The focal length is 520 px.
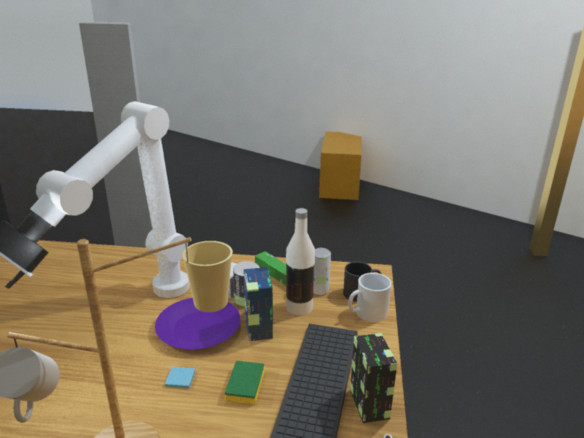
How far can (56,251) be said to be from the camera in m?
1.732

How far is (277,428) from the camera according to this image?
3.507 ft

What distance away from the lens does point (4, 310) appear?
144.0 centimetres

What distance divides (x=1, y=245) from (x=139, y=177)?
1766mm

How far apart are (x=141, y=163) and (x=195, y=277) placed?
565 millimetres

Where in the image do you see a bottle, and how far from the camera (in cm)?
(300, 269), 136.7 cm

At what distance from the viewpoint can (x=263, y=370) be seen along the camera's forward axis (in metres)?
1.215

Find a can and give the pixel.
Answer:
(322, 271)

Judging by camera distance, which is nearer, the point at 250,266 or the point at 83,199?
the point at 83,199

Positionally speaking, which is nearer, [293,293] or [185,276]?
[293,293]

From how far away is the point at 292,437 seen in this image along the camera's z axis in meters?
1.047

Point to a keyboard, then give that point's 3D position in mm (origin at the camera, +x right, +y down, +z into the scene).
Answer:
(317, 385), at (57, 376, 1180)

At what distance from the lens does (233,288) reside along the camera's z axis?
1.498m

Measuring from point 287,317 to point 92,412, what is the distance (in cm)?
53.6

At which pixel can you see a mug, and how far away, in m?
[372, 300], 1.380 m

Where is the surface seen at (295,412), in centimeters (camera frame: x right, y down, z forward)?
(0.7, 41.1, 110.3)

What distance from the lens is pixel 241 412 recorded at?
1124 millimetres

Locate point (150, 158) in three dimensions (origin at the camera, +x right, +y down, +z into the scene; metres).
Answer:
(-0.359, -0.152, 1.314)

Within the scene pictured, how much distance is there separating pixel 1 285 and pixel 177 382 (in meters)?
0.720

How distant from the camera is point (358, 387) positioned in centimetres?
111.7

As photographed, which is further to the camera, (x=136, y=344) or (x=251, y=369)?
(x=136, y=344)
